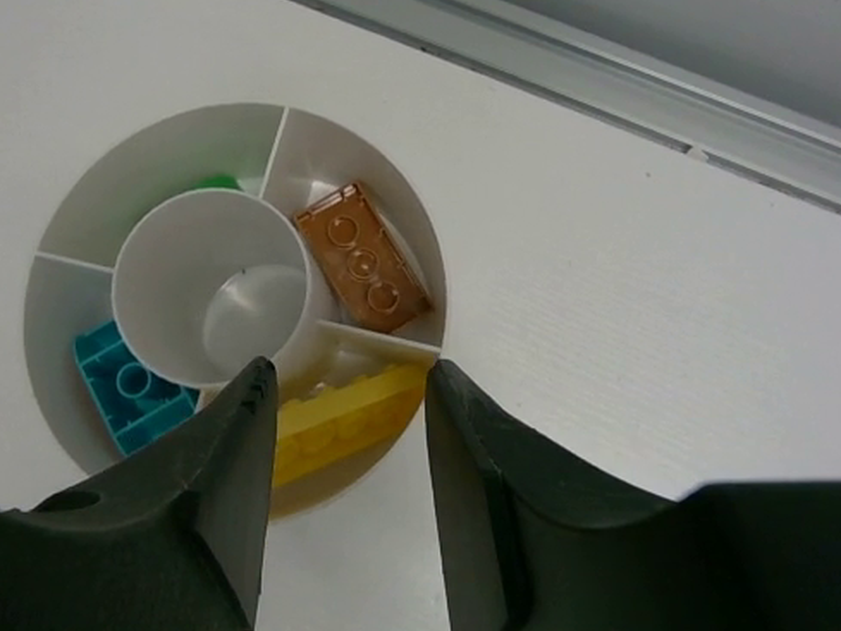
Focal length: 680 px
- Seen by the camera, which item is not farther left, the yellow lego @ (x=351, y=415) or the metal rail @ (x=489, y=26)?
- the metal rail
- After rotating the picture half a turn, is the yellow lego @ (x=351, y=415) on the left or right of the metal rail @ (x=489, y=26)?
- right
- Would the round white dish @ (x=38, y=327) mostly fit inside a crop of the image's right half?
- no
- Is the round white dish @ (x=38, y=327) neither right of the centre nor in the exact middle of the photo?
- yes
- Is it correct to say that the metal rail @ (x=489, y=26) sits farther from the camera than the yellow lego @ (x=351, y=415)?
- yes
